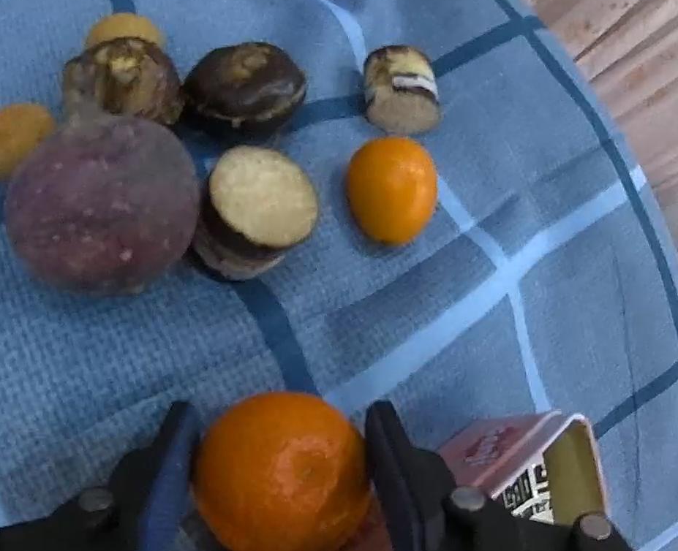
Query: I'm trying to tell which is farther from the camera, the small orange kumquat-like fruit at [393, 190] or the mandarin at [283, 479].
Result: The small orange kumquat-like fruit.
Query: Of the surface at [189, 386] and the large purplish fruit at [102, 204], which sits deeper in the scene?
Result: The surface at [189, 386].
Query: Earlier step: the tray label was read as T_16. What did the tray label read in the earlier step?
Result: T_16
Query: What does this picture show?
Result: A gripper has its two dark fingers around an orange fruit above a blue checked cloth, with a purplish round item, dark brown pieces, smaller orange and yellowish items and an open pink box nearby.
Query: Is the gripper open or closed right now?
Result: Partly open, around an orange fruit.
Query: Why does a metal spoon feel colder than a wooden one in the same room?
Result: Metal conducts heat away from your hand faster than wood does.
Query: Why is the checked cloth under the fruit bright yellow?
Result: It isn't yellow; it's blue.
